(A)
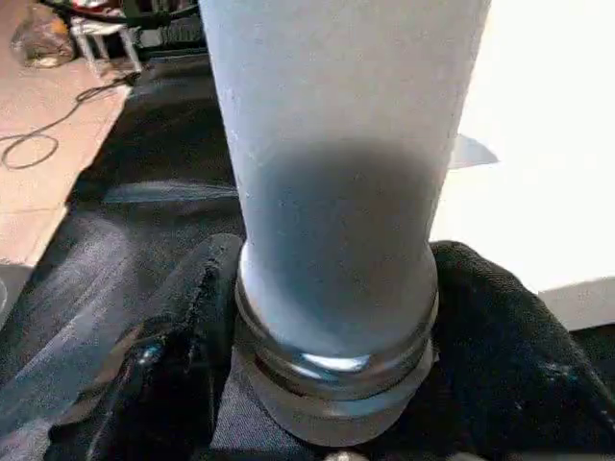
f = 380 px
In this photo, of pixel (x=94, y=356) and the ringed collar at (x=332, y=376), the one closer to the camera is the ringed collar at (x=332, y=376).
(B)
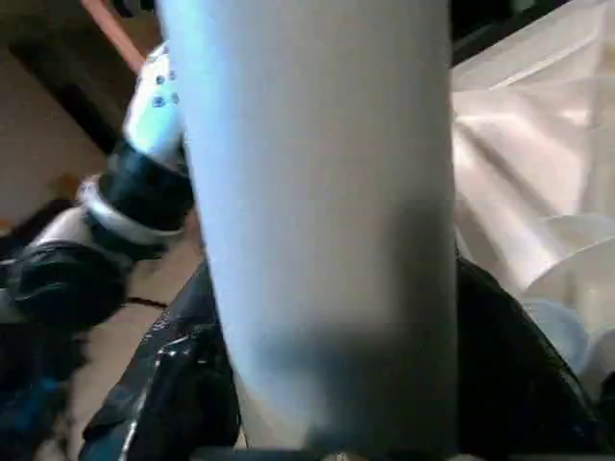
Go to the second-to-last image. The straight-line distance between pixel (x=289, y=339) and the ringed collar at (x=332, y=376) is 12 mm.
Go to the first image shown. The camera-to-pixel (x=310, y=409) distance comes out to 84 mm.
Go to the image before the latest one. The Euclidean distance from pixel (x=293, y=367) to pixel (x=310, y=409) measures 11 mm.
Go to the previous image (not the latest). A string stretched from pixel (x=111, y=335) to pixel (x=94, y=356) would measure 9 mm.
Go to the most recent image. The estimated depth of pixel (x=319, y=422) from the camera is 66 mm.
